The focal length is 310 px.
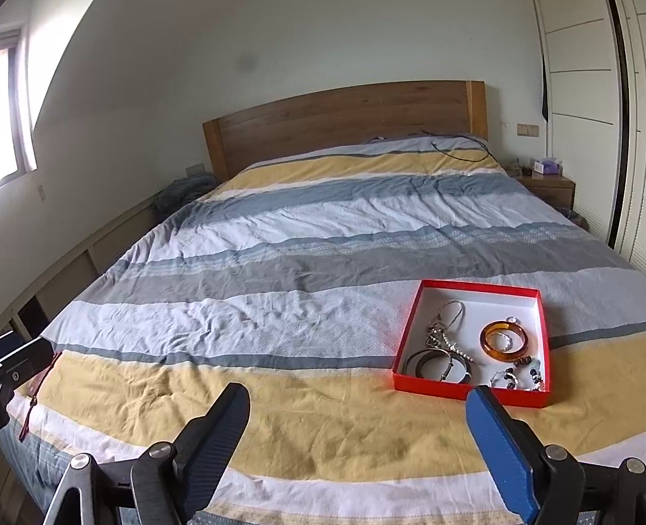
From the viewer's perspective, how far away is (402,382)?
35.8 cm

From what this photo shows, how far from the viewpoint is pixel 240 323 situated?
1.841ft

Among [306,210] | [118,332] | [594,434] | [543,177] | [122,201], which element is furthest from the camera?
[122,201]

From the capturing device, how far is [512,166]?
1704 millimetres

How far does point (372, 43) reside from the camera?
1.60m

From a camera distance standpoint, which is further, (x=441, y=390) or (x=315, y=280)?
(x=315, y=280)

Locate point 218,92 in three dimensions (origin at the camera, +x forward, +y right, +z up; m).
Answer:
(1.864, -0.752, 1.200)

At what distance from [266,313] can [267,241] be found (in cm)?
37.7

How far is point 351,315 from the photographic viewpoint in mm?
526

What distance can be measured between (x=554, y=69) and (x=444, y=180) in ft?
4.33

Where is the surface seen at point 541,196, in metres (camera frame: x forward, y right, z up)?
(1.479, 1.260, 0.436)

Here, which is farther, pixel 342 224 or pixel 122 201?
pixel 122 201

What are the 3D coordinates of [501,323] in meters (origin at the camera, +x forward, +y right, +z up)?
(0.412, 0.271, -0.088)

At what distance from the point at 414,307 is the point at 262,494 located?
0.34m

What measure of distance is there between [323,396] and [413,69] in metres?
1.96

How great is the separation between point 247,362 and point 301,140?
68.27 inches

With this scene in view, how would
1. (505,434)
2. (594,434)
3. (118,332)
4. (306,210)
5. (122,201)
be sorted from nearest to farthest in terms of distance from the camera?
(505,434)
(594,434)
(118,332)
(306,210)
(122,201)

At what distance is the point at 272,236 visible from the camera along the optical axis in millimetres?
933

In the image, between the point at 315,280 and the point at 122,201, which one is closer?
the point at 315,280

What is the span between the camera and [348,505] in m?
0.24

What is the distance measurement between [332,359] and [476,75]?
6.572 feet

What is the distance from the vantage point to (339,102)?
177.4 centimetres

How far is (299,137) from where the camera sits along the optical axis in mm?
1912
